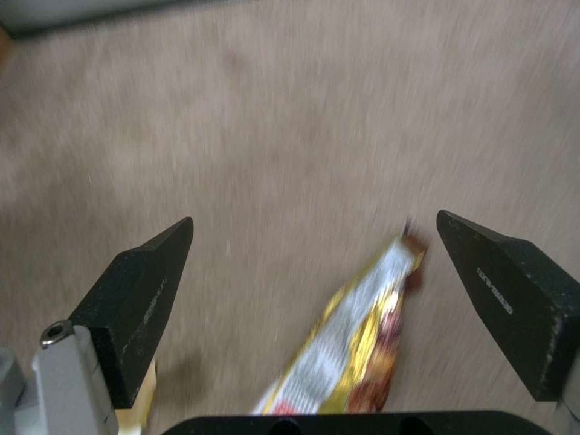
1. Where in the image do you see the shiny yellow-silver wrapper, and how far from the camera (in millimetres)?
(356,344), 251 millimeters
